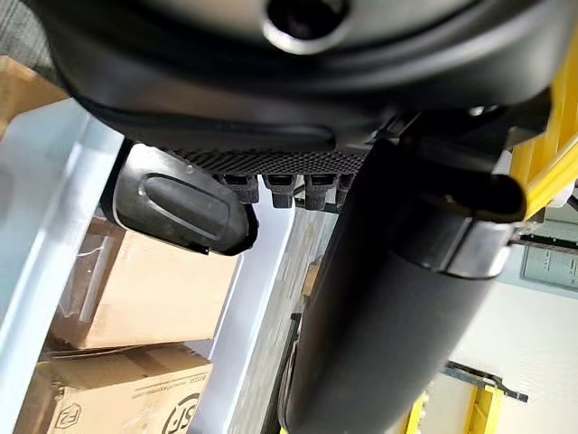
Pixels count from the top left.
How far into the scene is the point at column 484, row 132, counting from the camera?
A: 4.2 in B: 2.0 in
B

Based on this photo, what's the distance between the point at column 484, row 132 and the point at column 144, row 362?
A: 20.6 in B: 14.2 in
A

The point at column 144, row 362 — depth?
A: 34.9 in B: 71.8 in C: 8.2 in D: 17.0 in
D

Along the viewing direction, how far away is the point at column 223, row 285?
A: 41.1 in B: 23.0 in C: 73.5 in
B

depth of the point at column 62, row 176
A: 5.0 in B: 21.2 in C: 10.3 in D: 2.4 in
C

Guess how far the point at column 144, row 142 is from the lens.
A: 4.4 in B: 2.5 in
B

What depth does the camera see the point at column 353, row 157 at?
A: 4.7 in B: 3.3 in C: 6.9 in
B

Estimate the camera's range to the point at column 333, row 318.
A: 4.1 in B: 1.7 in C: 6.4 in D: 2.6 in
D

